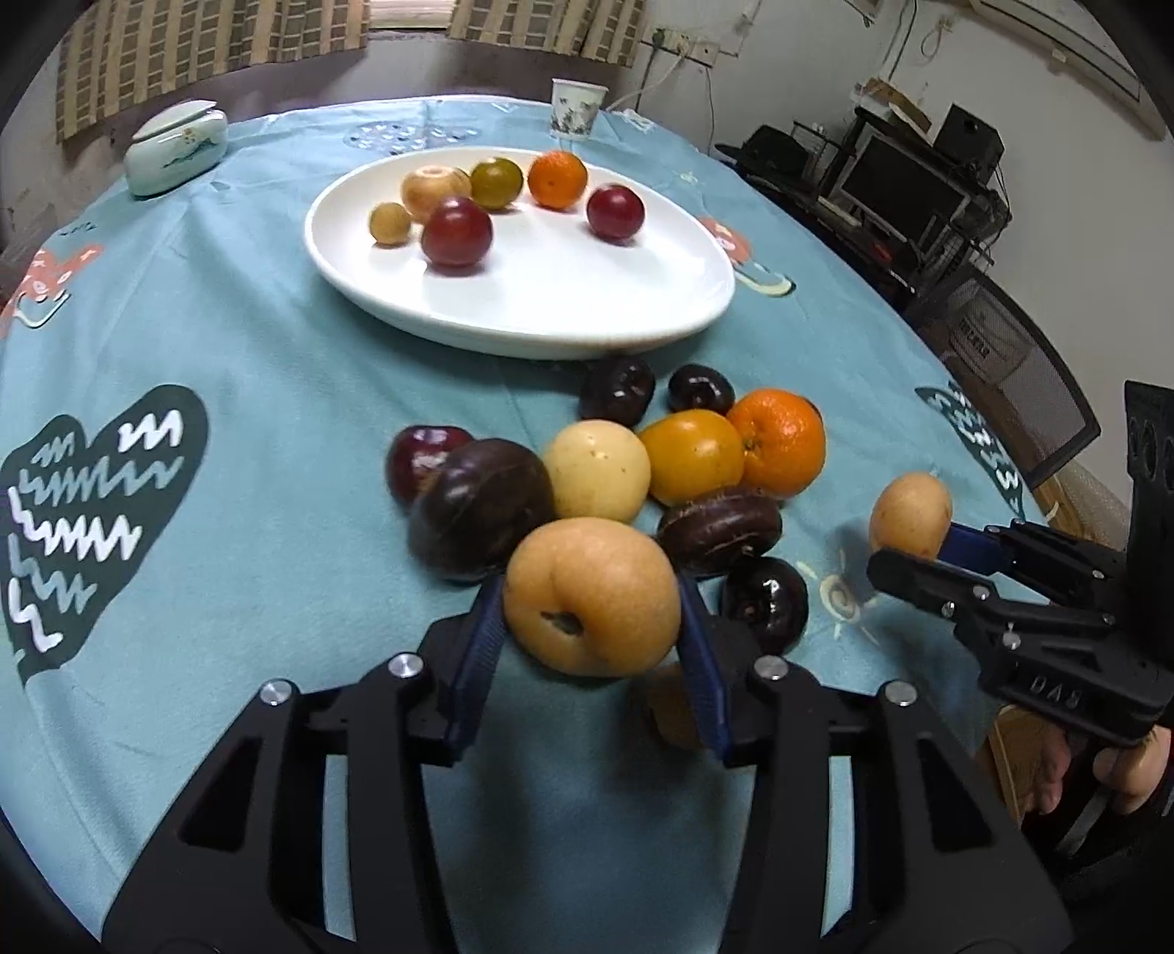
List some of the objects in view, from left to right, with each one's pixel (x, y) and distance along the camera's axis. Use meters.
pale yellow round fruit: [389, 224], 0.205 m
pale yellow round fruit: [423, 188], 0.224 m
dark brown chestnut: [487, 495], 0.113 m
green round fruit: [496, 183], 0.252 m
white plate: [546, 287], 0.230 m
white paper cup: [576, 106], 0.431 m
pale yellow round fruit: [584, 596], 0.098 m
pale yellow round fruit: [598, 468], 0.135 m
dark brown chestnut: [620, 390], 0.171 m
dark brown chestnut: [691, 386], 0.192 m
dark brown chestnut: [703, 536], 0.134 m
dark brown chestnut: [767, 594], 0.131 m
pale yellow round fruit: [913, 515], 0.135 m

